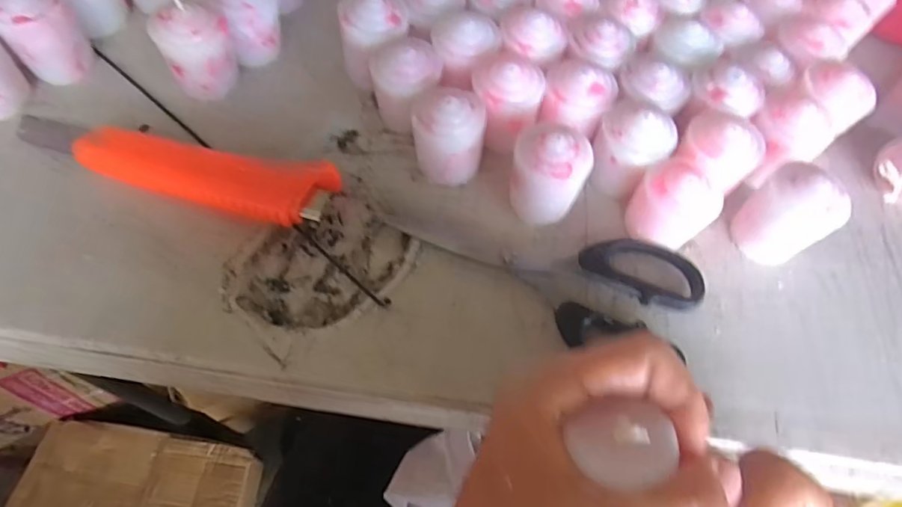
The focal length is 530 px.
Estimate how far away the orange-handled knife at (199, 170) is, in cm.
27.8
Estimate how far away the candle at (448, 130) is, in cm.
28.3
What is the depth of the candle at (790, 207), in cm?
27.0
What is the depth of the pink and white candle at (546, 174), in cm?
27.1
